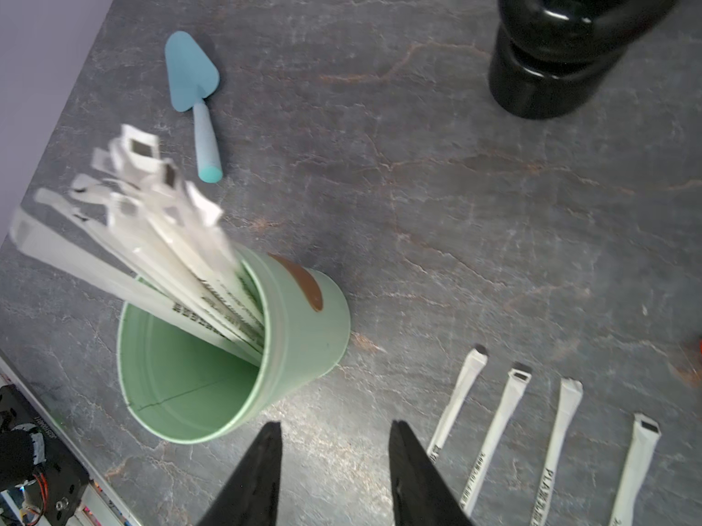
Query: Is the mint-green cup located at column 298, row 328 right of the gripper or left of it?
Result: Pretty sure it's left.
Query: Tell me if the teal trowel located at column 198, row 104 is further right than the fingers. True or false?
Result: false
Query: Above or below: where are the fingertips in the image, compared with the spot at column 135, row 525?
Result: In the image, the fingertips are above the spot at column 135, row 525.
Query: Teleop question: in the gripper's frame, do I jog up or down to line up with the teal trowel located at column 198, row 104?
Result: In the tool frame, pointing straight at the teal trowel located at column 198, row 104 requires the gripper to move up.
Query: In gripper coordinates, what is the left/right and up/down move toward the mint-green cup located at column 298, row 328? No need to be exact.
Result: The gripper should go 2 cm left and 3 cm down.
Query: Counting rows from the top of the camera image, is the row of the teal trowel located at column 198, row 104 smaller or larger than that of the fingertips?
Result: The row number is smaller for the teal trowel located at column 198, row 104.
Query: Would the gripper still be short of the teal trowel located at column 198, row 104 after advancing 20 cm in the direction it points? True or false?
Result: true
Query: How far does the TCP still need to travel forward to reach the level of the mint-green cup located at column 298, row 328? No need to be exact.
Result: The mint-green cup located at column 298, row 328: 9 cm.
